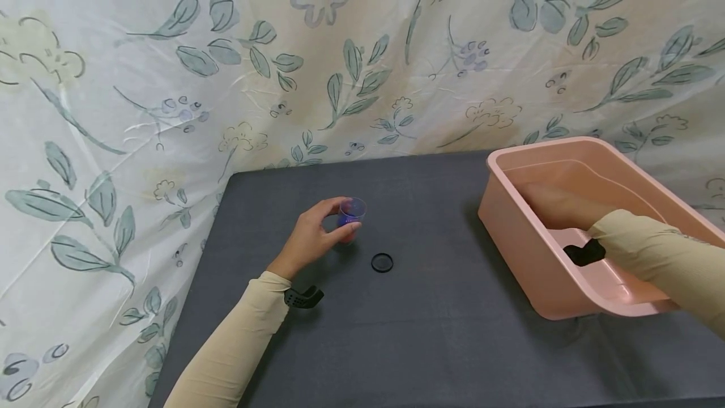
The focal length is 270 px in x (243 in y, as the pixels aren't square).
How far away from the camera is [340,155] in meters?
0.727

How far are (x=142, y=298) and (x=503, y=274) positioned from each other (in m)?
0.635

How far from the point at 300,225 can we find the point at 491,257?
387 mm

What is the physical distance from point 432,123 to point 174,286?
0.681m

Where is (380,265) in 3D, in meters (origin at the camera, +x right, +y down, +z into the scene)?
(0.041, 0.139, 0.541)

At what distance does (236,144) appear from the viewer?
0.645 m

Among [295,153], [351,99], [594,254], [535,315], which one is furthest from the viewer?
[295,153]

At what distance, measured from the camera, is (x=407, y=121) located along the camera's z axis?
64.9 cm

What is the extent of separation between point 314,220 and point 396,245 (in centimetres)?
21.6

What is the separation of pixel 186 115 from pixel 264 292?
1.199 feet

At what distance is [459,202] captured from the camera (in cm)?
63.6

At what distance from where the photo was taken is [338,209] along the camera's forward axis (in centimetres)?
46.3

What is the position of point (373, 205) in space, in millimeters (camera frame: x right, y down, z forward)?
(32, 3, 642)

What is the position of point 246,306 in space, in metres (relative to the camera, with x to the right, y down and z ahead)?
(-0.164, 0.163, 0.381)

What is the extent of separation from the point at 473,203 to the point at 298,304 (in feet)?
1.502

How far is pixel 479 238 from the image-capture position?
1.868 ft

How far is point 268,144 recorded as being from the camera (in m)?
0.664

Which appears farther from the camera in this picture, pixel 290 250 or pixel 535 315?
pixel 535 315

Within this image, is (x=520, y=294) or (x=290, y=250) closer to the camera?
(x=290, y=250)

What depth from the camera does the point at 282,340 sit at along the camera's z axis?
468 mm

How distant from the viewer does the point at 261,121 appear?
590 millimetres

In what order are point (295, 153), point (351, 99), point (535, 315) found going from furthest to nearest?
point (295, 153) → point (351, 99) → point (535, 315)
